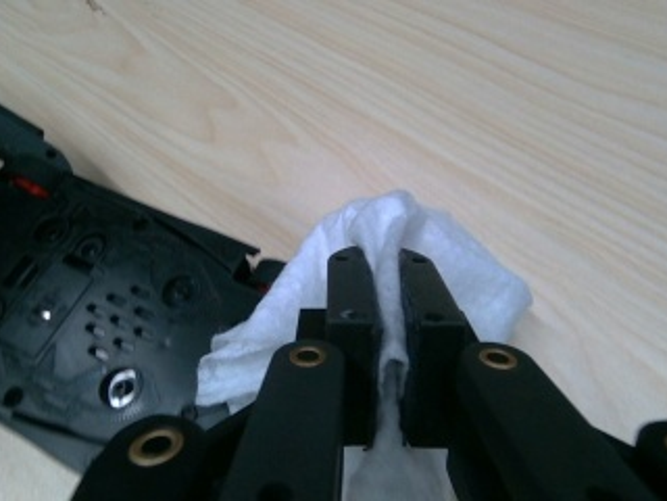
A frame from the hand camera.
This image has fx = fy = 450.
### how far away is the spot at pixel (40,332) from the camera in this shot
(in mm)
114 millimetres

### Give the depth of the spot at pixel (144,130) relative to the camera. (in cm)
20.6 centimetres

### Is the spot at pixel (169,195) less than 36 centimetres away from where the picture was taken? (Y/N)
Y

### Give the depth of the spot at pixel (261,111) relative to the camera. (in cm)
20.6 centimetres

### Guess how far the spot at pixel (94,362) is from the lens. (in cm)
11.1 centimetres

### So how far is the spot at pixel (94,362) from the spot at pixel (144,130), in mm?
128 millimetres

